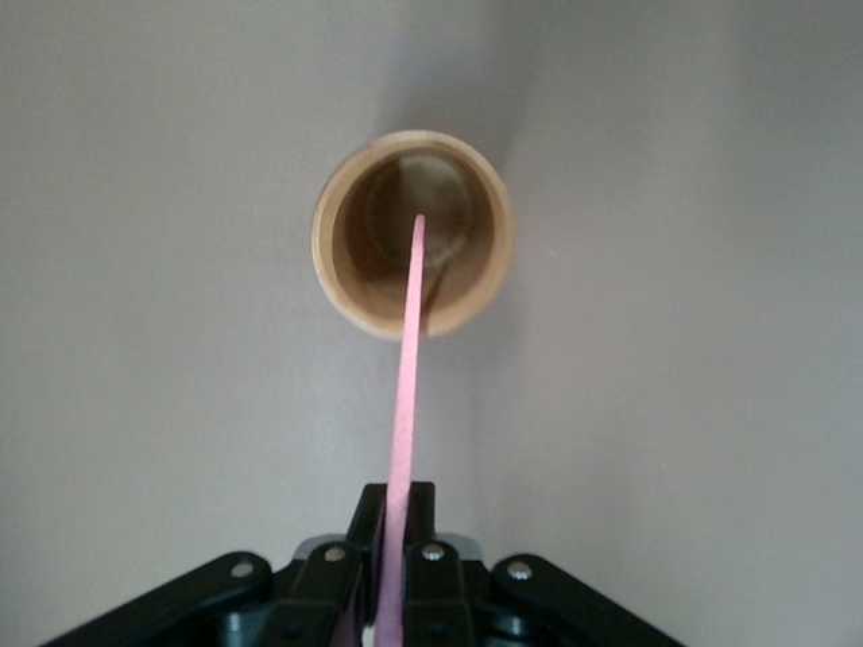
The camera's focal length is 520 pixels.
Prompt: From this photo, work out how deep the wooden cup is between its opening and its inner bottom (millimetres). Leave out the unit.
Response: 117

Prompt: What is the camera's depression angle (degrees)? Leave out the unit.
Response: 73

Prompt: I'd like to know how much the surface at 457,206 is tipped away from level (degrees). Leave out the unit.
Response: 6

